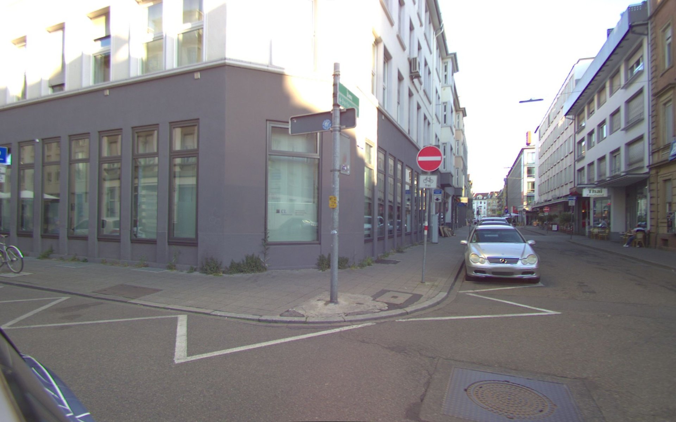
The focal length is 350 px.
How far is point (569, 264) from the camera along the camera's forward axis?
12.2 meters

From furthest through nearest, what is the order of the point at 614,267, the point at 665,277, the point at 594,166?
the point at 594,166, the point at 614,267, the point at 665,277

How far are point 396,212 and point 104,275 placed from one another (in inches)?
407

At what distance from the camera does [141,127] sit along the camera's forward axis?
32.2 feet

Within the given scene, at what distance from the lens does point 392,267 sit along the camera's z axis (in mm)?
10303

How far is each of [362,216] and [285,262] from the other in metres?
2.72

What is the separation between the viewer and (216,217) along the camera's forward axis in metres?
8.63

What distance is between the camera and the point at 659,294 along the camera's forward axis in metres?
7.43

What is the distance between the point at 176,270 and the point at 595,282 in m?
10.7

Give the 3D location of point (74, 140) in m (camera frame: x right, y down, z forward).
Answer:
(-8.18, -2.14, 11.11)

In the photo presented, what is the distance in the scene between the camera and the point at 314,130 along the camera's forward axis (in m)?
6.62

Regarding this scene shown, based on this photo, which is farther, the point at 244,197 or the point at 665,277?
the point at 665,277

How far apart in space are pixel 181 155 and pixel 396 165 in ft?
27.7

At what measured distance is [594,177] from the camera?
3003 cm

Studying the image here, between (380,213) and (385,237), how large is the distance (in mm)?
909

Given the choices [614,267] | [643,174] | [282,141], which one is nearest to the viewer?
[282,141]

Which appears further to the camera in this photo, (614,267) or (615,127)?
(615,127)

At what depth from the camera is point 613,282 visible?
28.5 ft

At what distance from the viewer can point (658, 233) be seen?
18.8m

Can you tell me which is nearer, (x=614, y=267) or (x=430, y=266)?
(x=430, y=266)

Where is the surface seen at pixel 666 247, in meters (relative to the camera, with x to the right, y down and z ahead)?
(17.16, 1.86, 18.06)

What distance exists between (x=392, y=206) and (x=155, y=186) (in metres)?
8.60

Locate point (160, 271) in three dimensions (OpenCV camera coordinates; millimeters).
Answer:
(-4461, 1543, 9074)
